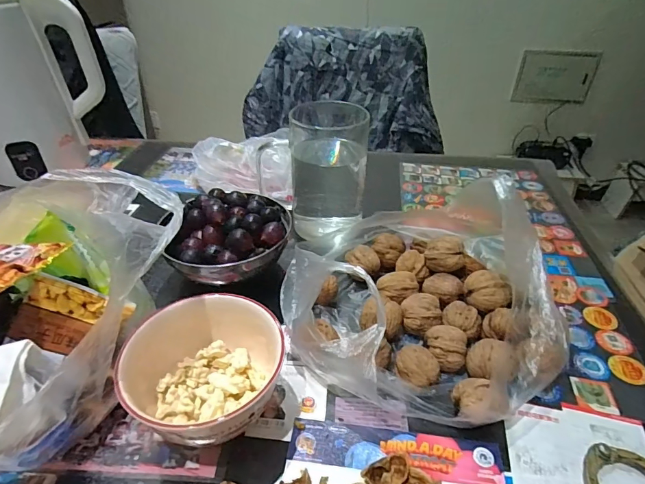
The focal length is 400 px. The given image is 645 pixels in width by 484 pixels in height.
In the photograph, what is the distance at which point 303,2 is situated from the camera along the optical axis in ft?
6.146

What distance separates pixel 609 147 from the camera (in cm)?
204.0

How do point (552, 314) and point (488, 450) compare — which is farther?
point (552, 314)

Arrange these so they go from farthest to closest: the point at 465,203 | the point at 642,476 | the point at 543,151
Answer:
the point at 543,151, the point at 465,203, the point at 642,476

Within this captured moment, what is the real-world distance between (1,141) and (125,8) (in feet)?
4.423

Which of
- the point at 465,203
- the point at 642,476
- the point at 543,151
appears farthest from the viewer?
the point at 543,151

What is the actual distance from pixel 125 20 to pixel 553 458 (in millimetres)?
1946

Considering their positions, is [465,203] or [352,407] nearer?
[352,407]

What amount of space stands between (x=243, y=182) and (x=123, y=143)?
0.350m

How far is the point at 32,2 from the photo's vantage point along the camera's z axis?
528 millimetres

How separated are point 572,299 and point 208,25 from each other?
6.124 ft

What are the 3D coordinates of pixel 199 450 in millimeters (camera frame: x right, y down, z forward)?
(-90, 153, 291)

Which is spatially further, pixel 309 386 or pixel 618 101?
pixel 618 101

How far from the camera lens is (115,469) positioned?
11.00 inches

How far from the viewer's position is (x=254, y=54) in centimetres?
190.9

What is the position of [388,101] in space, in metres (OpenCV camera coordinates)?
(0.189, -0.402, 1.143)

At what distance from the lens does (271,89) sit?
1.136 metres

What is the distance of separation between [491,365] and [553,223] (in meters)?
0.310

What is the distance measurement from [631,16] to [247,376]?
7.739ft

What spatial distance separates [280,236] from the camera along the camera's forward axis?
41.2 centimetres

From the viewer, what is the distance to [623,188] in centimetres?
201.9

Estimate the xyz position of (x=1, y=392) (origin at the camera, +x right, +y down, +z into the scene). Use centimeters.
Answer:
(-18.7, 8.8, 23.2)

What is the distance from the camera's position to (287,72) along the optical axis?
1.096m
